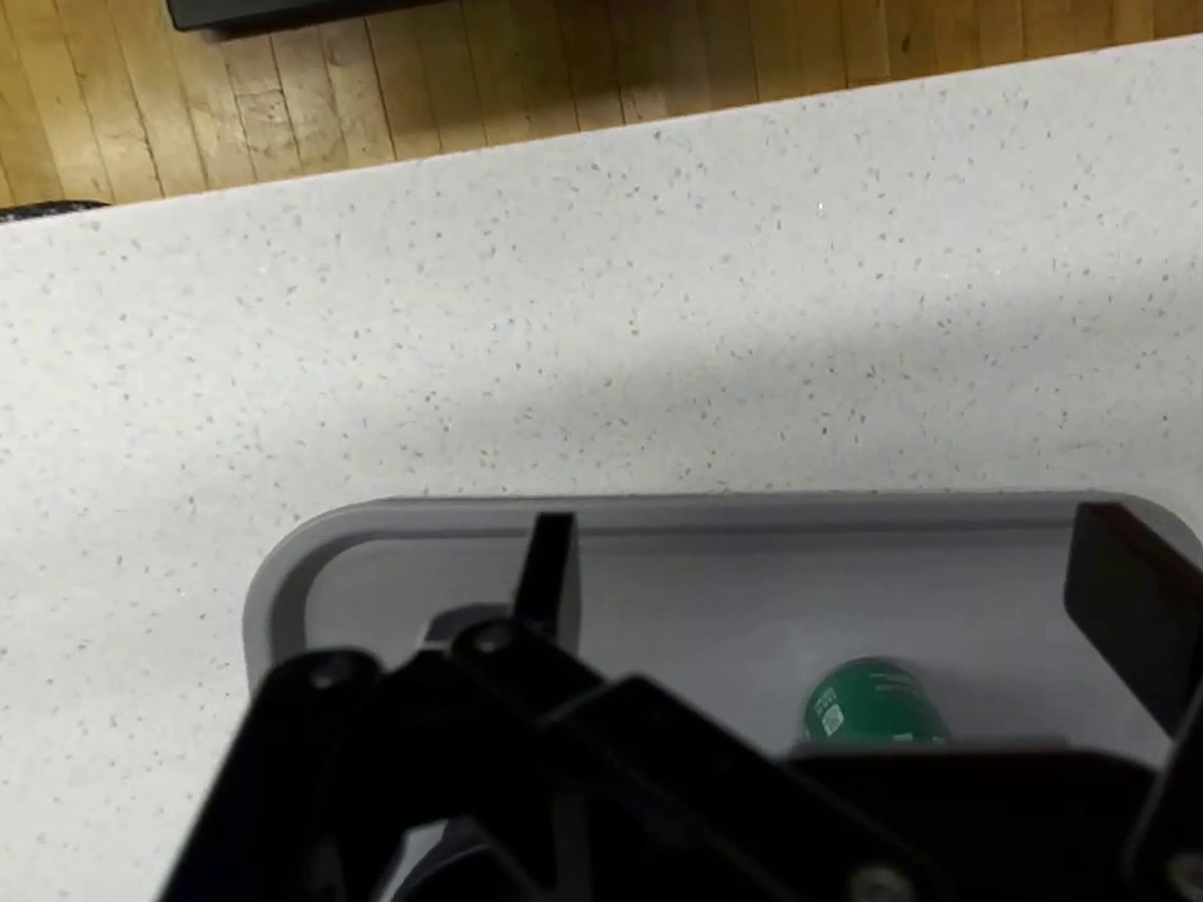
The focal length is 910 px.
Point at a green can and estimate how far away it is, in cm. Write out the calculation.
Location: (870, 709)
Endpoints: (806, 700), (930, 700)
Size in the image = 930 - 806 = 124 px
Physical size ≈ 5.3 cm
Distance = focal length * physical size / size in the image = 910 * 5.3 / 124 = 38.9 cm
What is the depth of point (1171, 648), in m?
0.128
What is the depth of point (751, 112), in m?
0.349
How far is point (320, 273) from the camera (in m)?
0.351
